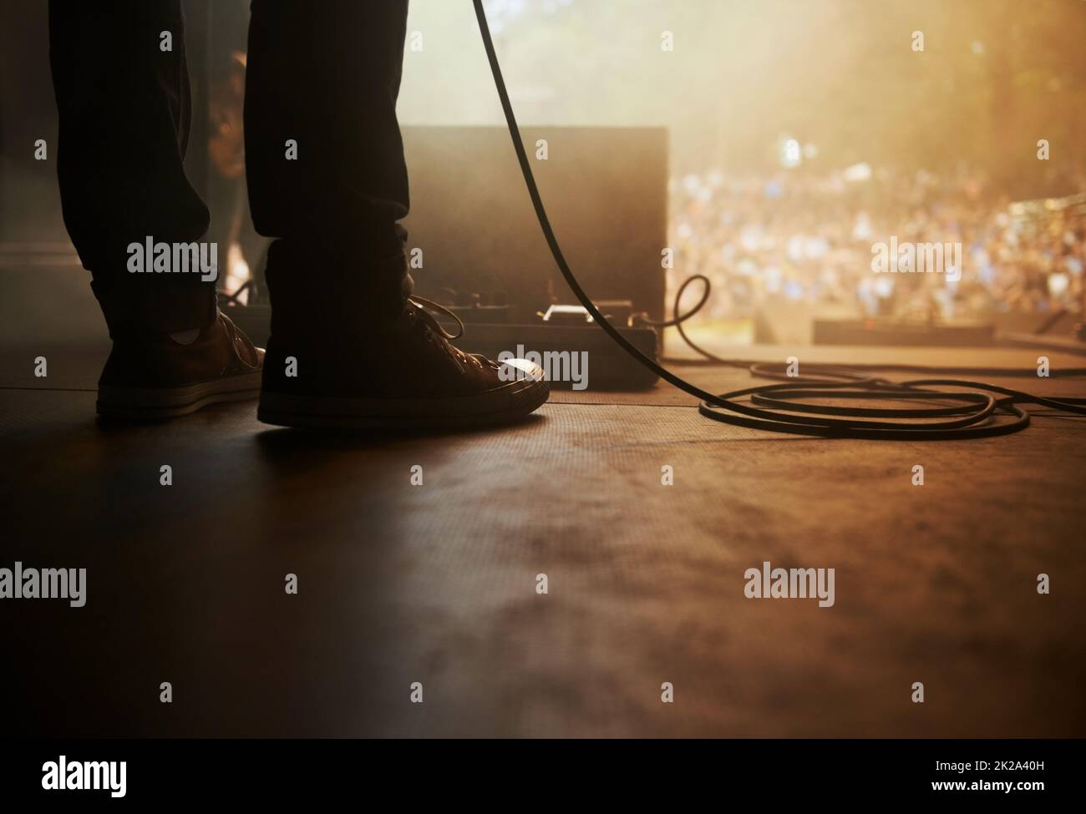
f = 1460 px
> Estimate the distance from the camera to the shoe sole seen at (x=404, y=409).
I'd estimate 1.39 m.
> Along the viewing direction, how far away is the stage monitor speaker seen at (x=505, y=226)?
2.38 m from the camera.
> The sneaker seen at (x=393, y=376) — depth?
The sneaker seen at (x=393, y=376) sits about 1.39 m away.
> Estimate how far from the lens pixel (x=538, y=685) is.
Maybe 0.86 m.
> Pixel (x=649, y=682) — depth?
It's 0.86 m away.
> What distance is there between the stage monitor speaker seen at (x=505, y=226) and the sneaker seen at (x=393, y=376)?
It comes to 1.03 m.
> depth from camera for pixel (x=362, y=243)
Close to 1.35 m.
> I'd like the distance from the camera to pixel (x=124, y=306).
Approximately 1.44 m.
